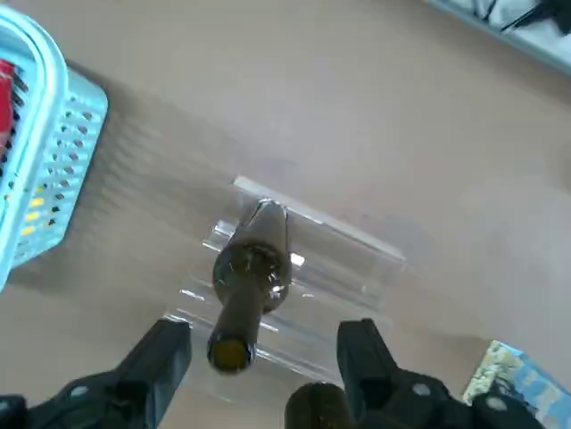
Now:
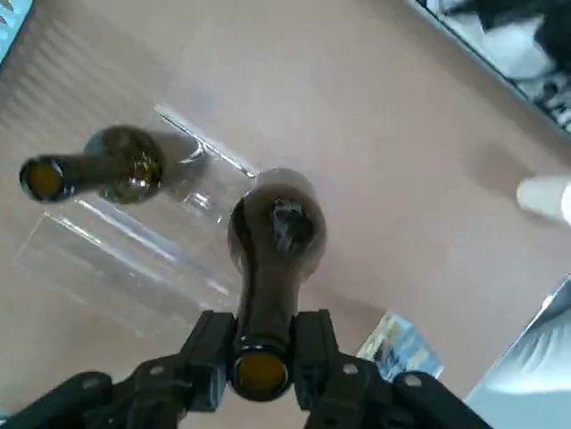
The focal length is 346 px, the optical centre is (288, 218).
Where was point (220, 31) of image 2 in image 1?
[284, 94]
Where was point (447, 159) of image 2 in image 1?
[536, 175]
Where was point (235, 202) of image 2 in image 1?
[322, 258]
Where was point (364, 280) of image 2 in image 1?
[464, 312]
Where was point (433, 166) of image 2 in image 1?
[521, 185]
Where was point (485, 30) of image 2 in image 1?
[565, 32]
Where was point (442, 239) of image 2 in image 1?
[542, 257]
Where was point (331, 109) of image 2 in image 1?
[406, 148]
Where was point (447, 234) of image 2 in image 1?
[547, 252]
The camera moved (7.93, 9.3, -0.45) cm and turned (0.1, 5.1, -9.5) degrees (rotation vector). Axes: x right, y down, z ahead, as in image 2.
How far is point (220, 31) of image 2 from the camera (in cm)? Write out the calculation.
Match in image 1: (284, 94)
Lens distortion: small
Corrected for the turn = (284, 94) rotated by (-0.1, -5.1, 9.5) degrees = (274, 93)
Shift in y = 93 − 31 = 62 px
Pixels from centre = 93 − 218 = -125 px
Depth = (focal length × move down − pixels from centre × move ahead) ÷ shift = (346 × 9.3 − (-125) × (-0.45)) ÷ 62 = (3217.8 − 56.25) ÷ 62 = 3161.55 ÷ 62 = 51.0 cm
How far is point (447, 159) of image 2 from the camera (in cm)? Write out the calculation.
Match in image 1: (536, 175)
Lens distortion: small
Corrected for the turn = (536, 175) rotated by (-0.1, -5.1, 9.5) degrees = (495, 215)
Shift in y = 215 − 159 = 56 px
Pixels from centre = 215 − 218 = -3 px
Depth = (focal length × move down − pixels from centre × move ahead) ÷ shift = (346 × 9.3 − (-3) × (-0.45)) ÷ 56 = (3217.8 − 1.35) ÷ 56 = 3216.45 ÷ 56 = 57.4 cm
